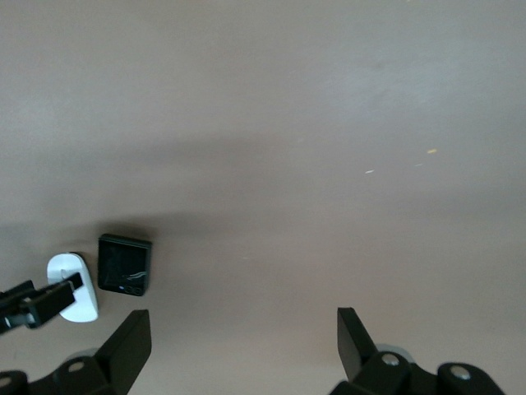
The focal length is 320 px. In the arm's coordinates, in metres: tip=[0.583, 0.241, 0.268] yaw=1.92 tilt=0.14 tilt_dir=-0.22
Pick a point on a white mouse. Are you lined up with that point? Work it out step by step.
White mouse: at (62, 265)
Going straight down, the gripper lands at: (270, 195)
Error right in the picture ≈ -0.296 m
Error up in the picture ≈ -0.099 m
Picture right, in the arm's axes = (cos(yaw), sin(yaw)) = (cos(1.92), sin(1.92)) = (-0.342, 0.940)
Picture up, in the arm's axes = (-sin(yaw), cos(yaw)) = (-0.940, -0.342)
Move = error right × picture right + error up × picture up = -0.296 × (-0.342, 0.940) + (-0.099) × (-0.940, -0.342) = (0.194, -0.244) m
Target = tip + move = (0.583, 0.241) + (0.194, -0.244) = (0.777, -0.003) m
Distance to move = √(0.194² + (-0.244)²) = 0.312 m
Lined up (within 0.02 m)? 0.312 ≥ 0.02, so no
